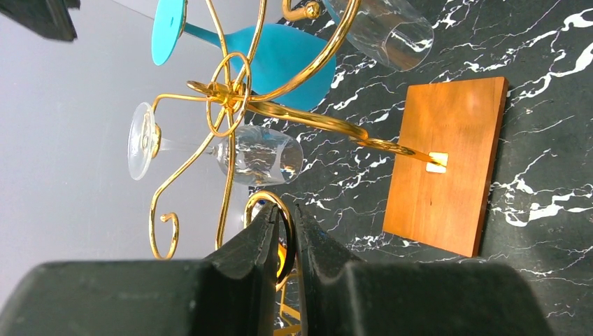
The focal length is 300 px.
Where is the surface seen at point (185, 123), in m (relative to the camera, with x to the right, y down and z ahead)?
(-0.233, -0.105, 0.669)

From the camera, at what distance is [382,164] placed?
1.543 ft

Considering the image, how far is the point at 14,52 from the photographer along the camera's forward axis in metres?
0.488

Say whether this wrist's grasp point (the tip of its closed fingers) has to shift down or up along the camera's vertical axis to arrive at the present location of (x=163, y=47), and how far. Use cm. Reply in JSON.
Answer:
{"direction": "up", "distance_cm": 12.2}

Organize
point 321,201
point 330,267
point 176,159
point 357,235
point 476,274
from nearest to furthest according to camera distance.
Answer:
point 476,274 → point 330,267 → point 357,235 → point 321,201 → point 176,159

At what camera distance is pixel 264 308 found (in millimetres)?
77

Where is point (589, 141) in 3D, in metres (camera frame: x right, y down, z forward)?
(0.304, -0.030, 0.304)

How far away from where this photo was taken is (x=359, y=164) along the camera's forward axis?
0.501 m

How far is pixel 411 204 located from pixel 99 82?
588 millimetres

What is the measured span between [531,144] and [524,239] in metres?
0.107

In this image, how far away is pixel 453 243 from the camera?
0.364 meters

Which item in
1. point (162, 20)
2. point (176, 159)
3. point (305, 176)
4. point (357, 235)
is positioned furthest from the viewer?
point (176, 159)

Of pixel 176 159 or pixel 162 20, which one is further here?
pixel 176 159

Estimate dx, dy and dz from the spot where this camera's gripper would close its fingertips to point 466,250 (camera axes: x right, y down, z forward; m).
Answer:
(0.209, 0.076, 0.205)

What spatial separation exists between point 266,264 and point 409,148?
346mm

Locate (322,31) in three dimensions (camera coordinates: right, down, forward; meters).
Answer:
(0.063, -0.280, 0.606)

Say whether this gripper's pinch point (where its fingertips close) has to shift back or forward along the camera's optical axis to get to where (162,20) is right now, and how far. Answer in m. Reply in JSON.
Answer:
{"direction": "forward", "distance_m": 0.114}

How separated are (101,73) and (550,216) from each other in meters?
0.726

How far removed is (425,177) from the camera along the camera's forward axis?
0.400 metres

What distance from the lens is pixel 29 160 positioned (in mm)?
465

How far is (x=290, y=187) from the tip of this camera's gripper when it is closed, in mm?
464

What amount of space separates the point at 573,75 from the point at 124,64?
0.710 metres

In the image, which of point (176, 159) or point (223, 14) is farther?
point (223, 14)

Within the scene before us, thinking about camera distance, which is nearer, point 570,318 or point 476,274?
point 476,274

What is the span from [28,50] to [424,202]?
2.206ft

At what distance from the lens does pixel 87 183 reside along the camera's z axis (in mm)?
508

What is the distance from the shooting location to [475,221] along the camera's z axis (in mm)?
351
